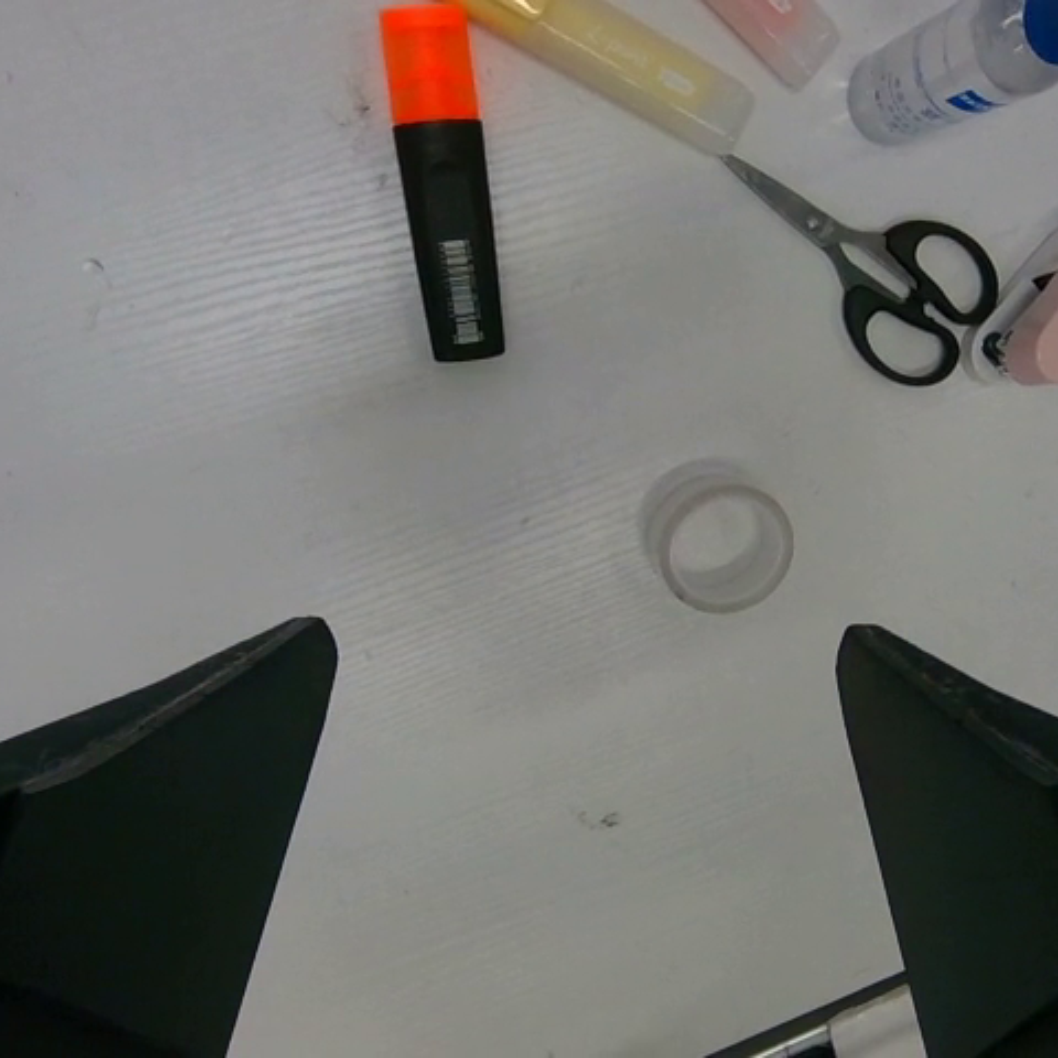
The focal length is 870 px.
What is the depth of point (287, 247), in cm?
27.4
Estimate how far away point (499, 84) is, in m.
0.274
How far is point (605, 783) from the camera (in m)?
0.346
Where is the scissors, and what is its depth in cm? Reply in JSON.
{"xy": [893, 247], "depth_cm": 31.1}
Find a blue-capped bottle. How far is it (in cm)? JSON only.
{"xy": [990, 54], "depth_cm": 22.6}
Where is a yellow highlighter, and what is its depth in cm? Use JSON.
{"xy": [594, 42], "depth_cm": 26.7}
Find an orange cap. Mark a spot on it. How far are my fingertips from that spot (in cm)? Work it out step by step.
Where the fingertips would meet: pixel (585, 640), depth ≈ 14.9 cm
Orange cap: pixel (422, 38), depth ≈ 25.3 cm
Forward = object depth - fingertip depth = 25.3 - 14.9 = 10.4 cm
Right of the fingertips ≈ -5.3 cm
Down from the fingertips ≈ -16.6 cm
Total distance = √(forward² + right² + down²) = √(10.4² + (-5.3)² + (-16.6)²) = 20.3 cm
